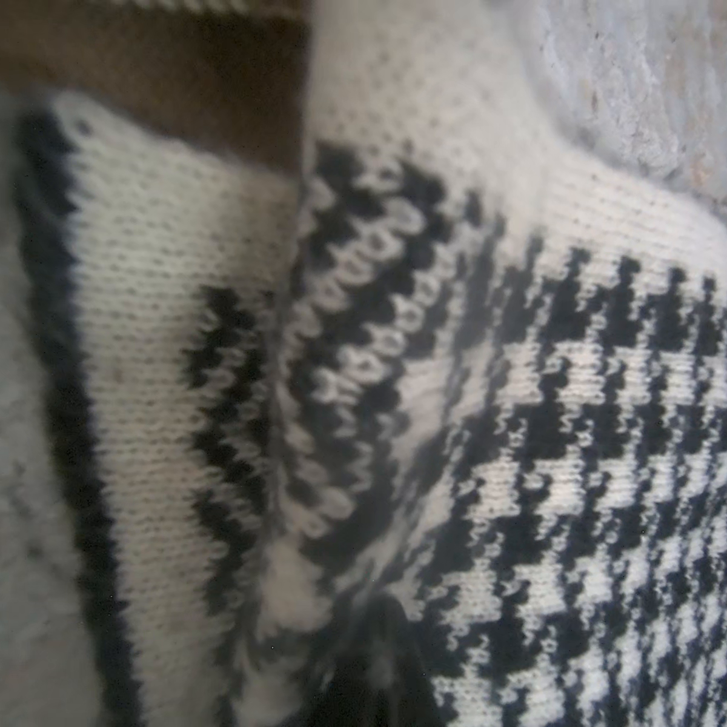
In the direction the gripper is pointing, how far off is the scarf at pixel (634,440)? A rough figure will do.
around 4 centimetres

Could you work out how far sideways the hand needs to shift to line up with the scarf at pixel (634,440)? A rough figure will do.
7 centimetres right

